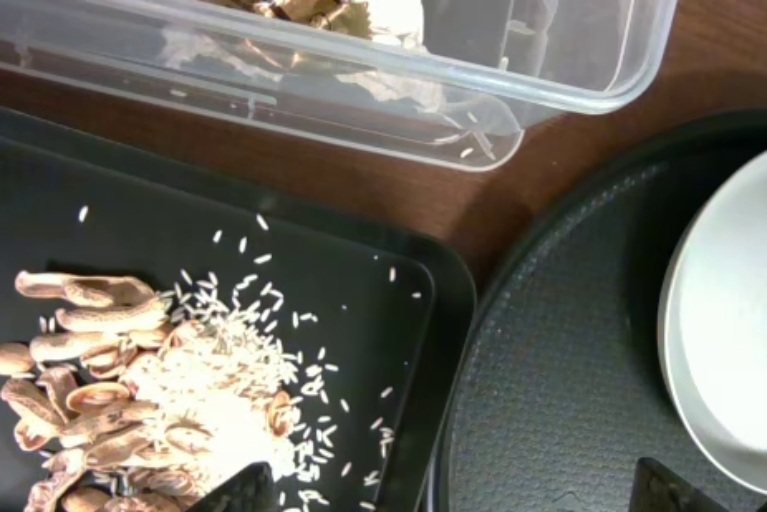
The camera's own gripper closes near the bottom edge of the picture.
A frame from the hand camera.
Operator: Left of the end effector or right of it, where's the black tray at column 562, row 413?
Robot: right
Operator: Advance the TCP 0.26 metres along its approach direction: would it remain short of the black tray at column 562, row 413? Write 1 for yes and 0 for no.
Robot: 0
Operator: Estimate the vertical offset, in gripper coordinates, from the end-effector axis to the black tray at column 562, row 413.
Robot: down: 0.097 metres
